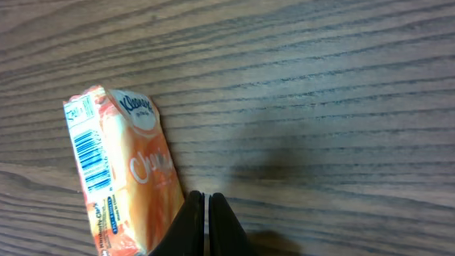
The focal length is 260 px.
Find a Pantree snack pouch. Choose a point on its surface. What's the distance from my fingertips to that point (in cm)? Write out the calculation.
Where the fingertips would meet: at (208, 205), depth ~ 9.5 cm
Pantree snack pouch: at (129, 182), depth ~ 10.6 cm
Forward = object depth - fingertip depth = 10.6 - 9.5 = 1.1 cm
Right of the fingertips ~ -3.2 cm
Down from the fingertips ~ -0.5 cm
Straight-line distance = sqrt(forward**2 + right**2 + down**2) = sqrt(1.1**2 + (-3.2)**2 + (-0.5)**2) = 3.4 cm
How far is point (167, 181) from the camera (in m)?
0.13
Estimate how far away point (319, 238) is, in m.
0.13
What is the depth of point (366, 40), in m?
0.14
